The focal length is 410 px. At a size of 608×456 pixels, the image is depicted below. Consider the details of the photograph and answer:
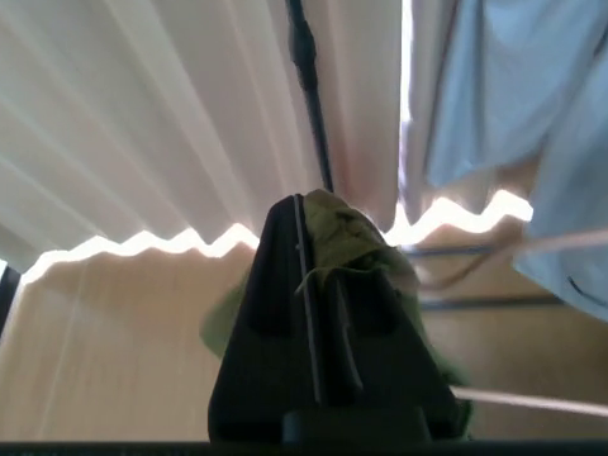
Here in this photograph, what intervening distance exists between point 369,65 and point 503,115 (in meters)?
0.264

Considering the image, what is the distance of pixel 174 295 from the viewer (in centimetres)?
139.0

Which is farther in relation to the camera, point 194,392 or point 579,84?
point 194,392

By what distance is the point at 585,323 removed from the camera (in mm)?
1089

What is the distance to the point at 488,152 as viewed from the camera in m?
0.903

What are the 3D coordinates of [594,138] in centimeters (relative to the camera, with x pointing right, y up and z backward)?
(42.6, 13.1, -64.0)

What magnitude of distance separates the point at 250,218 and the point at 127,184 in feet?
1.222

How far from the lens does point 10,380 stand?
4.511ft

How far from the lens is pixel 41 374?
4.476ft

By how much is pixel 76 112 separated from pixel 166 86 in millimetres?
218

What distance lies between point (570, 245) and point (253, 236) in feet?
2.923

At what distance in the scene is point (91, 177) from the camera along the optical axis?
3.643ft

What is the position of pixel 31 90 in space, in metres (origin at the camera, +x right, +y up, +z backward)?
(-0.570, 0.288, -0.835)

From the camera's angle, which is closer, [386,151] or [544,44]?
[544,44]

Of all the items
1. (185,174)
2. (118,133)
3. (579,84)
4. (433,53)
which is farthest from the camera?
(185,174)

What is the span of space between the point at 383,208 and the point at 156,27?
771 millimetres

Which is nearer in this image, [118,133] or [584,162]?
[584,162]

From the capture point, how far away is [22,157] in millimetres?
1015

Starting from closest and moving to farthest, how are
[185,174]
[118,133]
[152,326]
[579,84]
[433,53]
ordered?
[579,84] → [433,53] → [118,133] → [185,174] → [152,326]

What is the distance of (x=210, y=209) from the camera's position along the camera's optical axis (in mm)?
1289

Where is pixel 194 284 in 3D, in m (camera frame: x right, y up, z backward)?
(-0.371, -0.191, -1.394)

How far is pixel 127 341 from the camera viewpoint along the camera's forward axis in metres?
1.352

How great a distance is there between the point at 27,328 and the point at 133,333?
1.496 feet
